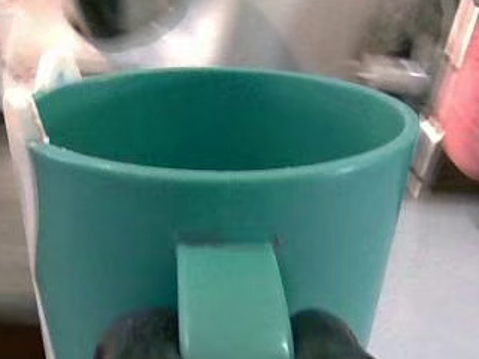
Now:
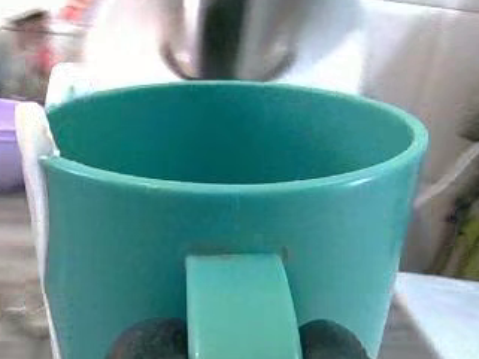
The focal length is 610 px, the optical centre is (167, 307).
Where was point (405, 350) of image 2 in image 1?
hidden
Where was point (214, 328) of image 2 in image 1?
moved
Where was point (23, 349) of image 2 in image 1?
out of view
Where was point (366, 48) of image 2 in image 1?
[240, 2]
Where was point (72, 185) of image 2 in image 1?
on the gripper
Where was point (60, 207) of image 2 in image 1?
on the gripper
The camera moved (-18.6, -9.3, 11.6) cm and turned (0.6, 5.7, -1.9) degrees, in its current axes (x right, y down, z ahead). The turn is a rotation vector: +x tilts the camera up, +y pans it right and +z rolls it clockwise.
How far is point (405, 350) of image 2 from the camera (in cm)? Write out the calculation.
In image 1: hidden, so can't triangulate
Depth by eye ≈ 41.6 cm
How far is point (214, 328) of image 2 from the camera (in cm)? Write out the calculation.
In image 1: it moved, so can't triangulate
Depth by eye ≈ 7.9 cm
